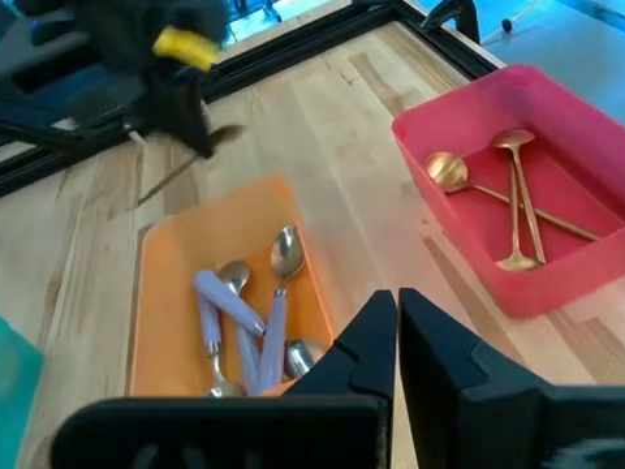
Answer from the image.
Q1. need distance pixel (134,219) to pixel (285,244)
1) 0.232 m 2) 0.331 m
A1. 1) 0.232 m

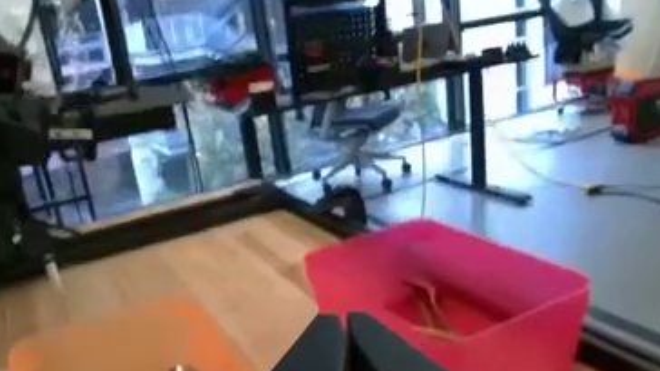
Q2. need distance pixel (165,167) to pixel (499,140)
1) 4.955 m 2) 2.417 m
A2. 2) 2.417 m

